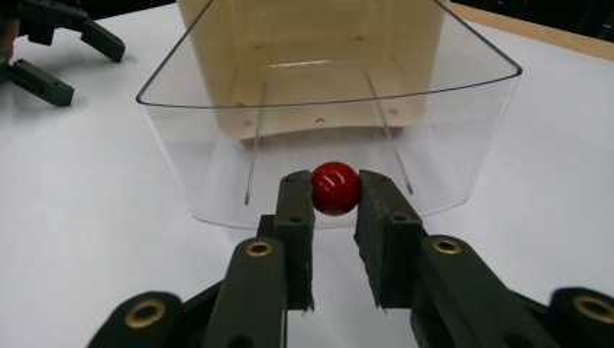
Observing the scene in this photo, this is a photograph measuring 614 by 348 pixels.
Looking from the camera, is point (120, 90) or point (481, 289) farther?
point (120, 90)

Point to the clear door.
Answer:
[326,131]

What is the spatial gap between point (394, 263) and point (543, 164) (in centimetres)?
17.1

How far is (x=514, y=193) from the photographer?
0.575 feet

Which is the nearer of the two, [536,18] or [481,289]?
[481,289]

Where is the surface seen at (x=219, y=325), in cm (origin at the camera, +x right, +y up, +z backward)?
(-1.4, -2.4, -4.9)

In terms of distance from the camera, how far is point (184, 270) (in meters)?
0.153

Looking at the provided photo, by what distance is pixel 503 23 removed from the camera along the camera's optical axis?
39.0 centimetres

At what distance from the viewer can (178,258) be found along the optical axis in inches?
6.22

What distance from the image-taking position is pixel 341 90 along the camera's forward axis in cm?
25.6

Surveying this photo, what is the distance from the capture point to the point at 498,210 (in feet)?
0.551

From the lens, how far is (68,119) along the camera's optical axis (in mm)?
256

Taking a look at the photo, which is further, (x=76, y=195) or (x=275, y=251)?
(x=76, y=195)

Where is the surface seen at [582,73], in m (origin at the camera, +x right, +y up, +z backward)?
(0.232, 0.085, -0.262)

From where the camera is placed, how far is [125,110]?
26.1 cm

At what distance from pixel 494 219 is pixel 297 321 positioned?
0.374ft

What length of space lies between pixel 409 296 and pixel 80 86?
344 mm
